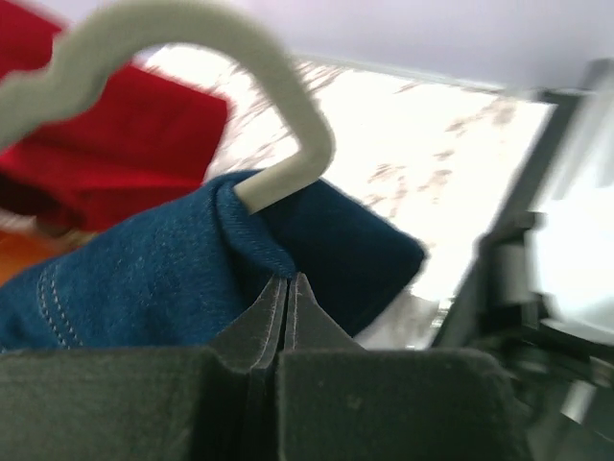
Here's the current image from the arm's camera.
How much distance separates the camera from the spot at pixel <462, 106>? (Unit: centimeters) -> approximately 43.7 cm
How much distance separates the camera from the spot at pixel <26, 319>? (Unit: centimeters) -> approximately 15.5 cm
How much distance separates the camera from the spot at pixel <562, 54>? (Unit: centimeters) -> approximately 40.6 cm
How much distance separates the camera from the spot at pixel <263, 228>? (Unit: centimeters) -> approximately 13.6 cm
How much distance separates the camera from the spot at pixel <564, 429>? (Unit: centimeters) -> approximately 27.3 cm
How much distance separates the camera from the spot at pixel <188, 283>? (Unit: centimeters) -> approximately 13.4 cm
